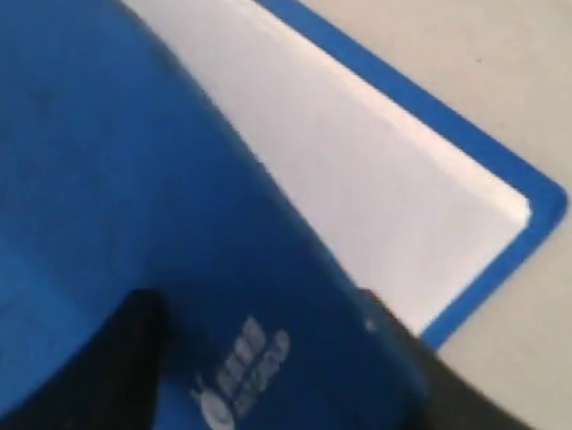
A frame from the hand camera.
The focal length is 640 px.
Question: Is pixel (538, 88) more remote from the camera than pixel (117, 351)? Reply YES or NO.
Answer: YES

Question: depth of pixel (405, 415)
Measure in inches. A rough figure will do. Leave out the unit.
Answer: 3

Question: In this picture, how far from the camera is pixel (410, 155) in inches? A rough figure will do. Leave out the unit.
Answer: 6

